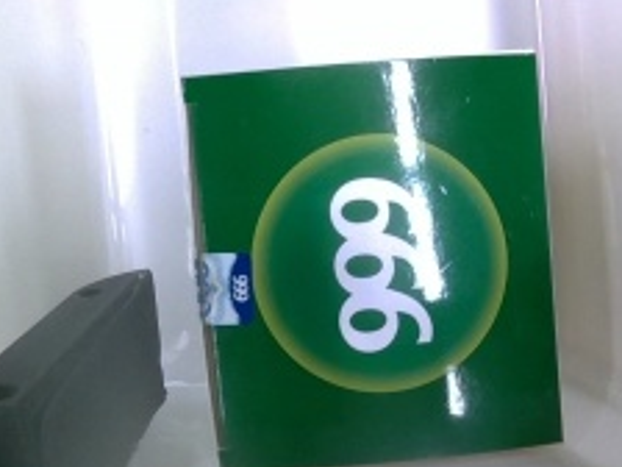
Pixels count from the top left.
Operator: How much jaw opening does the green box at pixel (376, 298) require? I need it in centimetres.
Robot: Approximately 7.3cm
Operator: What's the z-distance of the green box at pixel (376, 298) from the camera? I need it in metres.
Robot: Approximately 0.127m
